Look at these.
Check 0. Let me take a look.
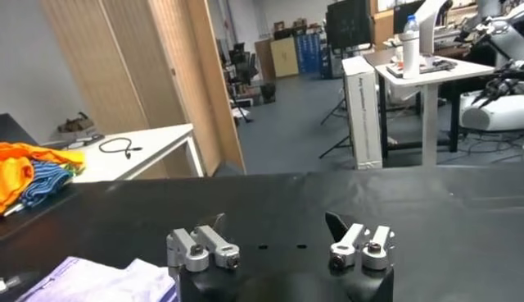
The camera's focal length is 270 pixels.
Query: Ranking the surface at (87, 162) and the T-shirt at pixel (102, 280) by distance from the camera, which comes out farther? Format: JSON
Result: {"result": "surface at (87, 162)"}
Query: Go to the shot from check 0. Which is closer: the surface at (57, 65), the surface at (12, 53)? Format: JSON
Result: {"result": "surface at (12, 53)"}
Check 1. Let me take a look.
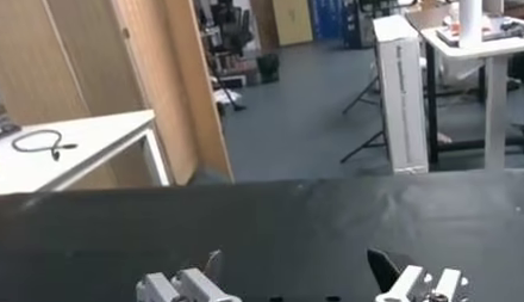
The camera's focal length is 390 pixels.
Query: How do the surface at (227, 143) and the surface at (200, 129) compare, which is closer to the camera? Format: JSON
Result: {"result": "surface at (200, 129)"}
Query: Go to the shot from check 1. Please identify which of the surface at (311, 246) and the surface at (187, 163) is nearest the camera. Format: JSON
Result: {"result": "surface at (311, 246)"}
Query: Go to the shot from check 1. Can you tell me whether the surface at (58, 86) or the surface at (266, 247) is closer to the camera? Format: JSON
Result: {"result": "surface at (266, 247)"}
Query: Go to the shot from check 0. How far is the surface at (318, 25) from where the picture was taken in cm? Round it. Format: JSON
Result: {"result_cm": 591}
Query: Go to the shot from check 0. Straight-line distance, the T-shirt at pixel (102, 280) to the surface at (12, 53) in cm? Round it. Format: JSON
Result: {"result_cm": 415}
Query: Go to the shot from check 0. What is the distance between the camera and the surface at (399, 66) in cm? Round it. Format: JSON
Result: {"result_cm": 134}
